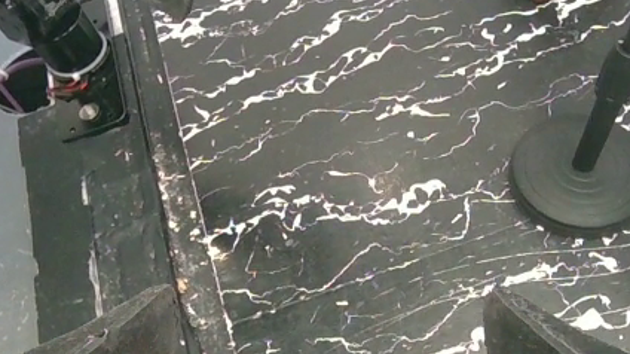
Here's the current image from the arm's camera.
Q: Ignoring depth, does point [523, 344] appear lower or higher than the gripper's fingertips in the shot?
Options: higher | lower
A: lower
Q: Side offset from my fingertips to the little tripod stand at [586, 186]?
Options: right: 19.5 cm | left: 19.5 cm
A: right: 19.5 cm
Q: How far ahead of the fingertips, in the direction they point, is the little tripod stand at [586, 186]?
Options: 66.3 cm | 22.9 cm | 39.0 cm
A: 22.9 cm
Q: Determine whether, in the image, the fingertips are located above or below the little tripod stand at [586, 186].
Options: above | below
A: below
